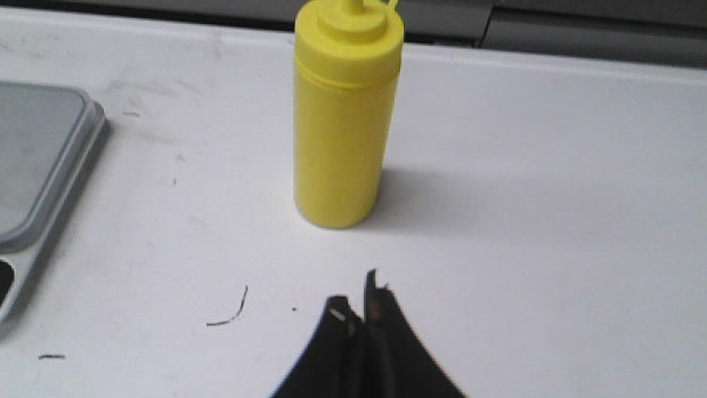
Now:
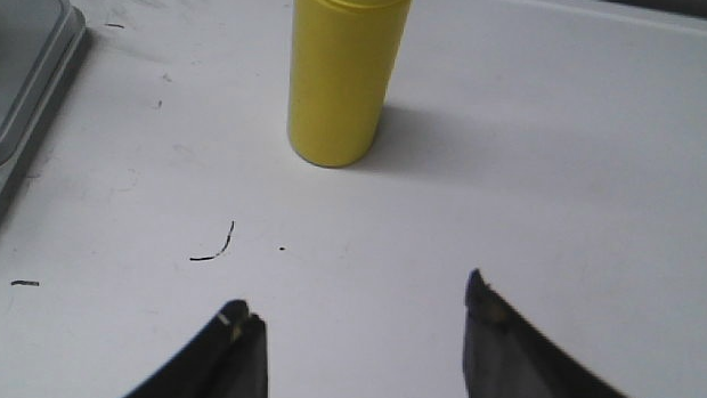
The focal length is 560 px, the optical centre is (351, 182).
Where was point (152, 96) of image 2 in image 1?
[167, 175]
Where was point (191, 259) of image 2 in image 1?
[207, 324]
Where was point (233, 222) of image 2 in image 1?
[246, 287]
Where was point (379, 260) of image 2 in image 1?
hidden
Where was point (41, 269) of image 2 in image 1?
[66, 343]
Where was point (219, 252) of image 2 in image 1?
[234, 316]
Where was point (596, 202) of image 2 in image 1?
[594, 248]
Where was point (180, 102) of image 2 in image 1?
[193, 179]
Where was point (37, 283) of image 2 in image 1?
[62, 356]
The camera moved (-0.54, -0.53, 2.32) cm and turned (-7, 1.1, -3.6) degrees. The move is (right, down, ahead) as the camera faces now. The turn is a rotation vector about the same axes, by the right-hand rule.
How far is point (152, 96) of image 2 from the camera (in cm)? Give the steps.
In image 1: (167, 175)
Lens distortion: small
With the camera's turn undone = (167, 175) rotated by (7, -1.1, 3.6) degrees = (156, 94)
Shift in x = 156 - 152 = 4 px, too small to triangulate
Estimated depth ≈ 40.5 cm
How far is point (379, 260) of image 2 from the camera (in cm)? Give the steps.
In image 1: hidden, so can't triangulate
Estimated depth ≈ 36.1 cm
